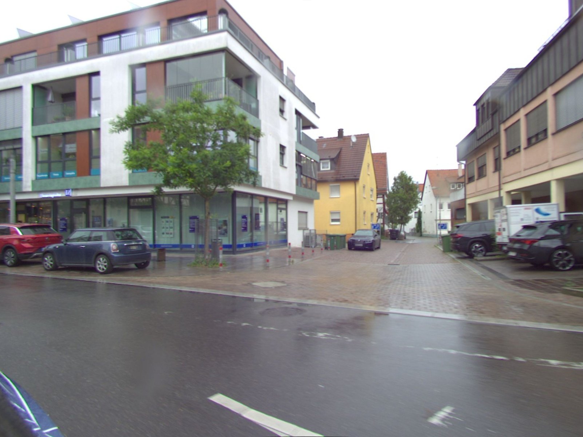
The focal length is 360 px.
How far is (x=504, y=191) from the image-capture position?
22288 millimetres

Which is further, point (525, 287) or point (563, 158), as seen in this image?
point (563, 158)

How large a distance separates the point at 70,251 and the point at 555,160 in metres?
18.0

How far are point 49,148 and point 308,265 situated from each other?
16.1 meters

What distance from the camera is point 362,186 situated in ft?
124

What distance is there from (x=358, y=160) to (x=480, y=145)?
1449 cm

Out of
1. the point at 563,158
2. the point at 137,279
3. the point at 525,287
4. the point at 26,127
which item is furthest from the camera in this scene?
the point at 26,127

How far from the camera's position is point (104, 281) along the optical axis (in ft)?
35.5

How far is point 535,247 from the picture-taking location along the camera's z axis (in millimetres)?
10407

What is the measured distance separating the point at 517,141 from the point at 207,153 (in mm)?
15802

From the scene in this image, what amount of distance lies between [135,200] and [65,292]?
41.6 feet

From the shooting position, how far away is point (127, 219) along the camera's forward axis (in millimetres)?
20825

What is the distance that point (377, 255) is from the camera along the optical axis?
21907 millimetres

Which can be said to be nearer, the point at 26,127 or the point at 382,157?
the point at 26,127

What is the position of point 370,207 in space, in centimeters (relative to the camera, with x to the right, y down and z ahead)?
(898, -120, 4093)

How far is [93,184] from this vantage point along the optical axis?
62.8ft

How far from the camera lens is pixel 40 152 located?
69.6ft

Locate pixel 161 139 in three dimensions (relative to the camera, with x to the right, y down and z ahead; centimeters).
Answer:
(-526, -312, 1507)

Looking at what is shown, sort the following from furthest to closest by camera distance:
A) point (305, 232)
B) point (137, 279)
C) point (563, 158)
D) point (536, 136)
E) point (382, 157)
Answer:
point (382, 157) > point (305, 232) > point (536, 136) > point (563, 158) > point (137, 279)

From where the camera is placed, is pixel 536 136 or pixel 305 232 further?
pixel 305 232

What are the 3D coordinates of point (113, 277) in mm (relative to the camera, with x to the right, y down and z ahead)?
(-5290, 1713, 11103)

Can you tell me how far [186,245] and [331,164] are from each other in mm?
22422

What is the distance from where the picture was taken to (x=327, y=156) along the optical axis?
128 ft
